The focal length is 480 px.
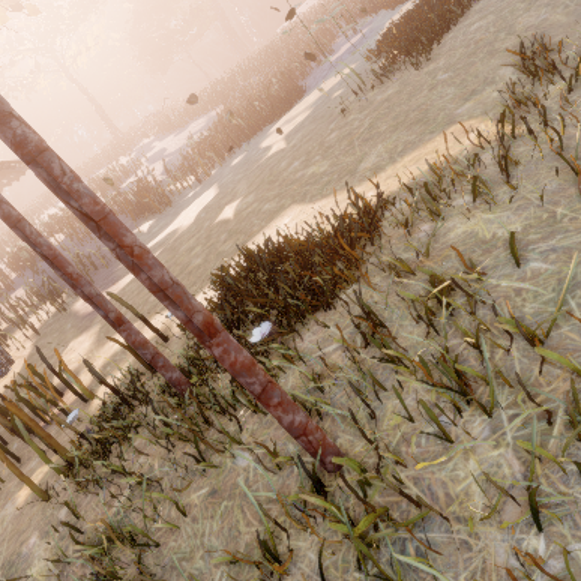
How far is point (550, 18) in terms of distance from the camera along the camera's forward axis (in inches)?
281

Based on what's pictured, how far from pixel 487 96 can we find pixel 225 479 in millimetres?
5727

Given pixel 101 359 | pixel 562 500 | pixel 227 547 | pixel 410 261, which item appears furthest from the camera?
pixel 101 359

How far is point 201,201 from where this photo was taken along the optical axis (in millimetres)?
14903

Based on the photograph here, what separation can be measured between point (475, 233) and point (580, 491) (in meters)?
2.26

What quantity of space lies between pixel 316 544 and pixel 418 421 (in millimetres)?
892

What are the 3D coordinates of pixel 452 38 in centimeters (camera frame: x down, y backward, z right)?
(-482, -918, 303)

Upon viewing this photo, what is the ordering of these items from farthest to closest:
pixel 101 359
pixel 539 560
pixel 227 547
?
pixel 101 359
pixel 227 547
pixel 539 560

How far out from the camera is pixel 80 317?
1314 centimetres

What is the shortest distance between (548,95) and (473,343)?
12.6ft

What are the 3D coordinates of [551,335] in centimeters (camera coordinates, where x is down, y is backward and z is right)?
(22, -297, 141)

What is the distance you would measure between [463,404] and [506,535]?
27.5 inches

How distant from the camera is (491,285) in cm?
356

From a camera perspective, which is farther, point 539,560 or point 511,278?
point 511,278

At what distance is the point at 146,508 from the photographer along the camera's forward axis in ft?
13.2

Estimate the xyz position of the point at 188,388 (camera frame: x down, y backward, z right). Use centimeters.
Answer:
(90, -456, -99)

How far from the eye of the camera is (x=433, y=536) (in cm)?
255

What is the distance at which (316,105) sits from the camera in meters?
13.8

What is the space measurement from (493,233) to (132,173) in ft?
89.8

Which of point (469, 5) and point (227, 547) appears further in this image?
point (469, 5)

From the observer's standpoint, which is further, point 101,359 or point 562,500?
point 101,359

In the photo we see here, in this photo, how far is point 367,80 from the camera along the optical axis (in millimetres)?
11395

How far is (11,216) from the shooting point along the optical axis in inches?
153
